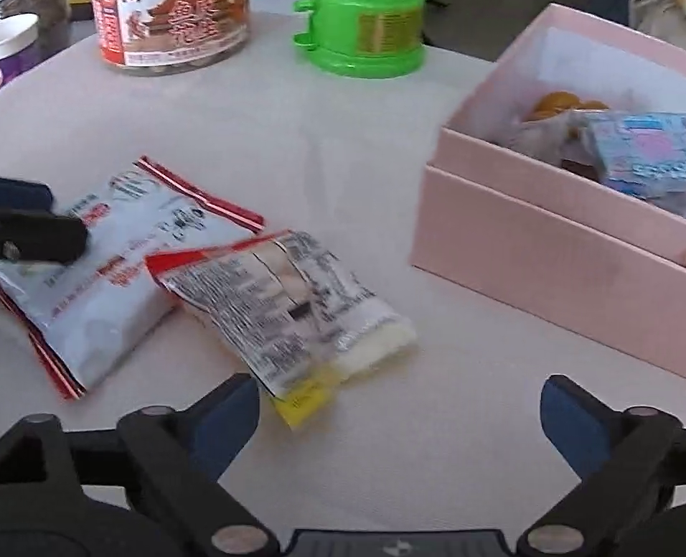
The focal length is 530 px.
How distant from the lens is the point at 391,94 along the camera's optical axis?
322mm

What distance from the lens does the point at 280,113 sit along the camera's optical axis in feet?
0.989

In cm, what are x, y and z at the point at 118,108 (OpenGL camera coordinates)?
(-14.4, 10.5, -30.6)

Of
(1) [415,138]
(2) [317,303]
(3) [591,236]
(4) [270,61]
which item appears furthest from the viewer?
(4) [270,61]

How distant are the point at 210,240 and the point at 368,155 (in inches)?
4.12

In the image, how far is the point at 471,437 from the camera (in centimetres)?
17.0

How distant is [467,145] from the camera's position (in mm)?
174

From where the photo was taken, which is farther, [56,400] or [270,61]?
[270,61]

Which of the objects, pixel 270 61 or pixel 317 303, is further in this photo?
pixel 270 61

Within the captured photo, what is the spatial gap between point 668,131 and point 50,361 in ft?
0.954

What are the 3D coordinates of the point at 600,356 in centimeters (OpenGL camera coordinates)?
(10.1, -3.2, -19.2)

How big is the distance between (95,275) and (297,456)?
0.102 meters

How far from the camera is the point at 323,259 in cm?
20.1

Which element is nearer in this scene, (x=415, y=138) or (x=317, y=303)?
(x=317, y=303)

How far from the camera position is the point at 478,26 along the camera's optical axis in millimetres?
1799

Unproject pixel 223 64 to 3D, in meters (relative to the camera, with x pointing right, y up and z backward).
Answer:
(-0.086, 0.147, -0.345)

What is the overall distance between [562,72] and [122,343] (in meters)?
0.300

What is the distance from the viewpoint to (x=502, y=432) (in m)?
0.171

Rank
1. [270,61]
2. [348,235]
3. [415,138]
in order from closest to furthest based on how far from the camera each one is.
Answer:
1. [348,235]
2. [415,138]
3. [270,61]

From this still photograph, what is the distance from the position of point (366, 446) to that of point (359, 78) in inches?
9.84

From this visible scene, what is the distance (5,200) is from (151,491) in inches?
7.41

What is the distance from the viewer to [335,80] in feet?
1.088

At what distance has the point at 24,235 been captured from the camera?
159 millimetres
